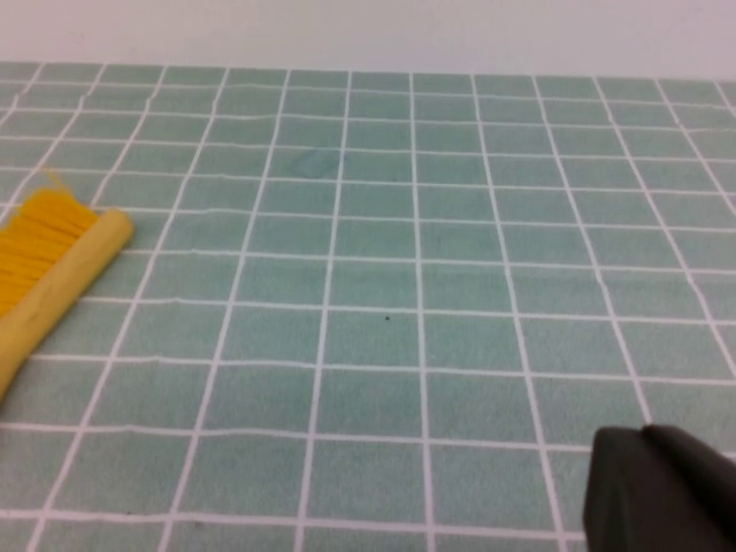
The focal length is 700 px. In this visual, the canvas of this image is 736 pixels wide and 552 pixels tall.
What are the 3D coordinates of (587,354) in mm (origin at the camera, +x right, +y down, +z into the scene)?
(106, 30, 335)

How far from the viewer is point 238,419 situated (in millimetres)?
301

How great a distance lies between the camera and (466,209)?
1.384 ft

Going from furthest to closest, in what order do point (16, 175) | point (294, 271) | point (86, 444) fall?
point (16, 175) > point (294, 271) > point (86, 444)

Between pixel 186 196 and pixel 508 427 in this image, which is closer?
pixel 508 427

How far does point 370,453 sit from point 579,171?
0.259 m

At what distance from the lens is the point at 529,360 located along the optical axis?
0.332m

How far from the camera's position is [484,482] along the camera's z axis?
282mm

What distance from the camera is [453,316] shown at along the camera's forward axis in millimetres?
352

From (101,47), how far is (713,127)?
1.526 ft

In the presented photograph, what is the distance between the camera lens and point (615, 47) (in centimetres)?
54.2

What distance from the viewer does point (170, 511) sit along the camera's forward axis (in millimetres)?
268

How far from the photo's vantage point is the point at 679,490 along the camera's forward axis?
0.093 metres

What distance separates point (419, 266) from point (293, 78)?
241 millimetres

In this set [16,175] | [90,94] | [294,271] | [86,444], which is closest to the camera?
[86,444]

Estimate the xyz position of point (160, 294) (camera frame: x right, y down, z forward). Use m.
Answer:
(-0.105, 0.002, 0.359)

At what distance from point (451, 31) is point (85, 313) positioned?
0.348 meters

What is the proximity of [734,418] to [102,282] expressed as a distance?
310 millimetres

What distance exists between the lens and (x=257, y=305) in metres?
0.355

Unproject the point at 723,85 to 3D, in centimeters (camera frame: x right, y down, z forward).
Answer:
(28.1, -16.2, 55.3)

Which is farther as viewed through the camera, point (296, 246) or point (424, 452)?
point (296, 246)

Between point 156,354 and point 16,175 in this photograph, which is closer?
point 156,354

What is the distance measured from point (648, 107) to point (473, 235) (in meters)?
0.216
